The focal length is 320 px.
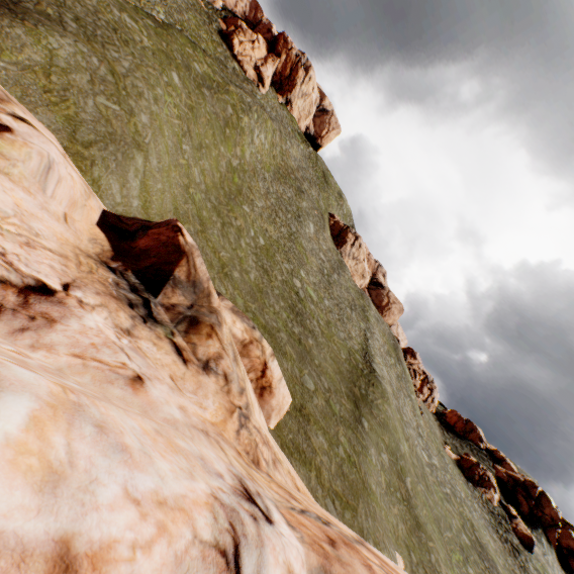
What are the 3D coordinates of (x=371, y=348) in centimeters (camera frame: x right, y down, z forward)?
(1064, 761, 4040)

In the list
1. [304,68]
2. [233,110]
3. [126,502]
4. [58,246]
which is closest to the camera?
[126,502]

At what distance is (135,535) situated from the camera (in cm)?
235

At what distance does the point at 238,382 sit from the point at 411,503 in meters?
20.8

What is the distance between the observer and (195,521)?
10.0ft

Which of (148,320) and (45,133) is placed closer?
(148,320)

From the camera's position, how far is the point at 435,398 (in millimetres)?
61061

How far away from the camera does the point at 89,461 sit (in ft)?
8.29

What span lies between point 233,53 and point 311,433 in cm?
6687

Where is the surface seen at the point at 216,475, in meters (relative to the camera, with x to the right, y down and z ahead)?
(-0.99, 2.68, 4.74)

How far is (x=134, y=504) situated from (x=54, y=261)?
7393 mm

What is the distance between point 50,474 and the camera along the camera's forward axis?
6.95 ft

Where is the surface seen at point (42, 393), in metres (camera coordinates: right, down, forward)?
(-2.00, 0.87, 2.76)

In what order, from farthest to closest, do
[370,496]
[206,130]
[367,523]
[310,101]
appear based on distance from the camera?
[310,101] → [206,130] → [370,496] → [367,523]

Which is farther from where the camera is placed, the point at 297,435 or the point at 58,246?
the point at 297,435

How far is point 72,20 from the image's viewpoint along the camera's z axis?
51.4 ft

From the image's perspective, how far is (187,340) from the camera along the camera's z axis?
33.9 feet

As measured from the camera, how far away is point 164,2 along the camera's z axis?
44916 mm

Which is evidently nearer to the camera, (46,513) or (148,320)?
(46,513)

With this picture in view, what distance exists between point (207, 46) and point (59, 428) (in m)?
64.2

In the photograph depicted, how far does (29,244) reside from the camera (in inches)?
302

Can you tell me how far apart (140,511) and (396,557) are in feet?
69.2

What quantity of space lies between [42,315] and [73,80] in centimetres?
1263
